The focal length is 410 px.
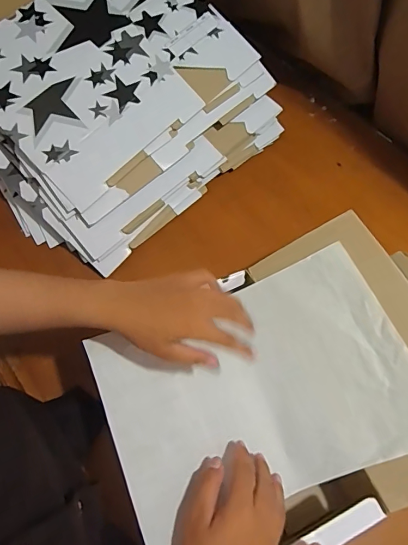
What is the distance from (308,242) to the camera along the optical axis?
1.736ft

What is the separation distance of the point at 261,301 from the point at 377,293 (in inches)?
4.96

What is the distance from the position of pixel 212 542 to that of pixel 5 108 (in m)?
0.58

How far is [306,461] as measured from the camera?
486mm

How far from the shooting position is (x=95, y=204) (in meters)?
0.59

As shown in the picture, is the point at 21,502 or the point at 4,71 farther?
the point at 4,71

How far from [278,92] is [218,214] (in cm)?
30.1

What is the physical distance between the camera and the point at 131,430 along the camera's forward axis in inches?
17.12

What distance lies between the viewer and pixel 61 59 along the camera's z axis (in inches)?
23.08

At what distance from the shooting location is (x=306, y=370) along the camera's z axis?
504 millimetres

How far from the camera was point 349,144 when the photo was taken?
791 millimetres

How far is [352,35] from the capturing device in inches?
26.20

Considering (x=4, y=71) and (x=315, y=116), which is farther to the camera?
(x=315, y=116)

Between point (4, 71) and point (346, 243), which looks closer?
point (346, 243)

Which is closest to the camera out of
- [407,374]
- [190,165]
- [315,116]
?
[407,374]

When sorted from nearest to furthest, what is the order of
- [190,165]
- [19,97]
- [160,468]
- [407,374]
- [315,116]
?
[160,468] < [407,374] < [19,97] < [190,165] < [315,116]

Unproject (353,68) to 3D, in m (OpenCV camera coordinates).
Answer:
(0.257, -0.360, 0.719)

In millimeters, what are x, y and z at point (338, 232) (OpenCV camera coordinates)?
(154, -53, 516)

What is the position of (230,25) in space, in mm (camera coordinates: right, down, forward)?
(46, -436, 680)

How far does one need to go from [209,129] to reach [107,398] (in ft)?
1.47

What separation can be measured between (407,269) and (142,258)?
1.144 feet

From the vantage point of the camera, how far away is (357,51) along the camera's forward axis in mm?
685

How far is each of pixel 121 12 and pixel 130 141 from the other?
9.14 inches
